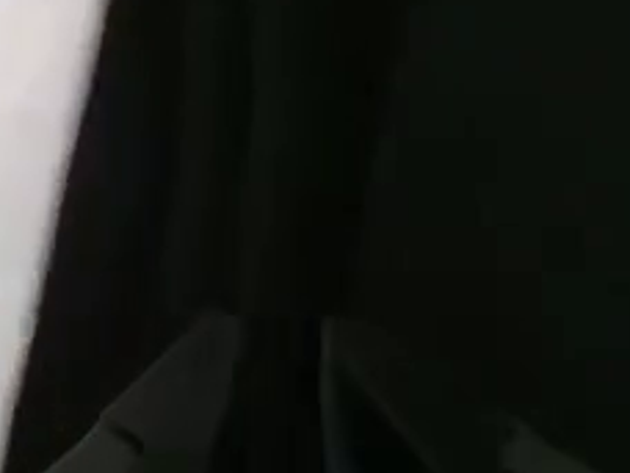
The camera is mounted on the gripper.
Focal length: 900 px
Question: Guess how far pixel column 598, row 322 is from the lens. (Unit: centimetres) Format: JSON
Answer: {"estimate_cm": 17.6}

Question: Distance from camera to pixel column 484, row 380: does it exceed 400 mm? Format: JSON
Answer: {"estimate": false}

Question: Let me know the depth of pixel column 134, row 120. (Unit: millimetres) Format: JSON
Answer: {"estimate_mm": 186}

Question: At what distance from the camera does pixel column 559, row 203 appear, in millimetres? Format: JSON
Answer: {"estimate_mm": 180}

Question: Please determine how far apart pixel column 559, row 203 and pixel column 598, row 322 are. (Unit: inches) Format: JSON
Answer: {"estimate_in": 0.9}

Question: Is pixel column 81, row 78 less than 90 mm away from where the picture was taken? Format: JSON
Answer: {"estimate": false}

